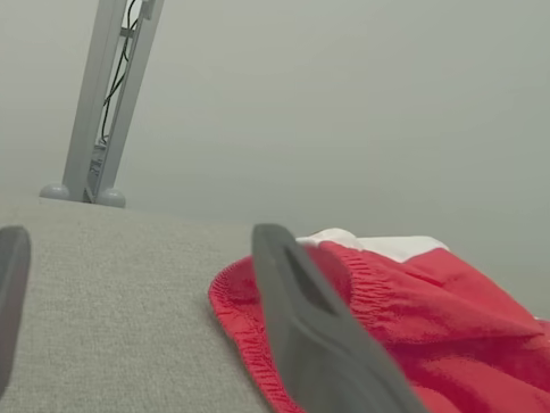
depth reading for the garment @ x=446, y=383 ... 298 mm
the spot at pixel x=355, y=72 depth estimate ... 708 mm
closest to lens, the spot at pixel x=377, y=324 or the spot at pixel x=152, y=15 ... The spot at pixel x=377, y=324
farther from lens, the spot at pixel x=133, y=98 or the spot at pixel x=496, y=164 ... The spot at pixel x=496, y=164
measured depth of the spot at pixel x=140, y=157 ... 671 mm
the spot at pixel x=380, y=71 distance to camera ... 720 mm
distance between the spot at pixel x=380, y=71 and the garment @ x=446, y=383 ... 492 mm
